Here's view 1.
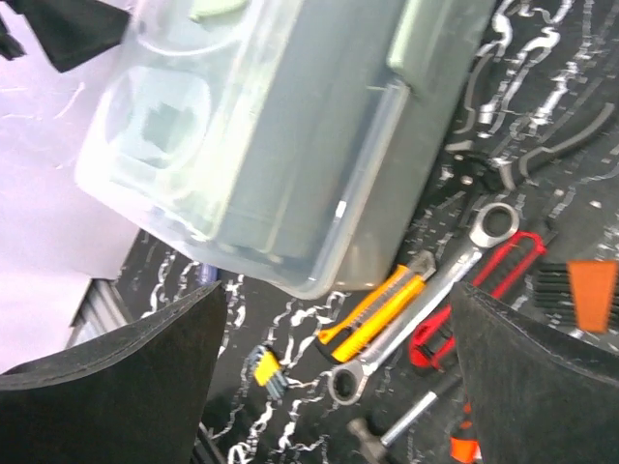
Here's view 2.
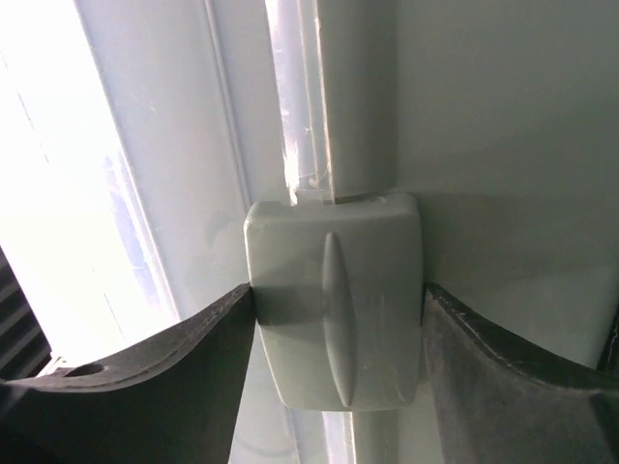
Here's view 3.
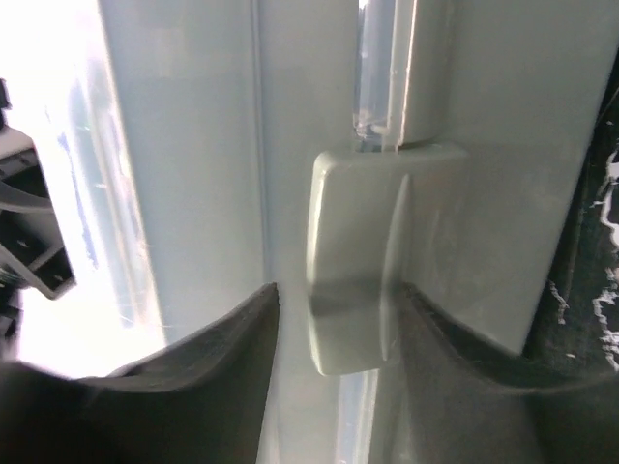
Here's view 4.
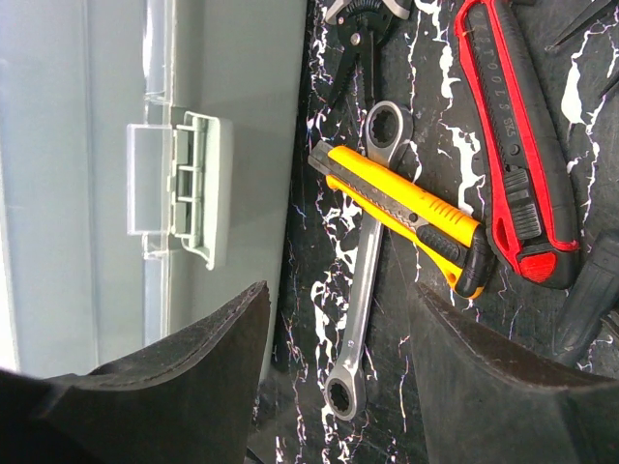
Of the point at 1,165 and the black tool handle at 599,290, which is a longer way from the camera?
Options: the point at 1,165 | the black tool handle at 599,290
the point at 1,165
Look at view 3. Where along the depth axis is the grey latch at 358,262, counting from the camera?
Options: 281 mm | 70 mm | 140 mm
140 mm
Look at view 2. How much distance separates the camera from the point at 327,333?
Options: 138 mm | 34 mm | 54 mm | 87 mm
138 mm
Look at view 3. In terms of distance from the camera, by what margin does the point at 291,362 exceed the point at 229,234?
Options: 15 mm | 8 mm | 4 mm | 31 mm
31 mm
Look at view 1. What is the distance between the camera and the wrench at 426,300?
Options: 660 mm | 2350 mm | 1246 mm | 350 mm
350 mm
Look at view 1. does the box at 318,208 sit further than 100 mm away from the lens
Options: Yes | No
Yes
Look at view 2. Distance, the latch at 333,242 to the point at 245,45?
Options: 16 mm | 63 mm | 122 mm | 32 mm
63 mm
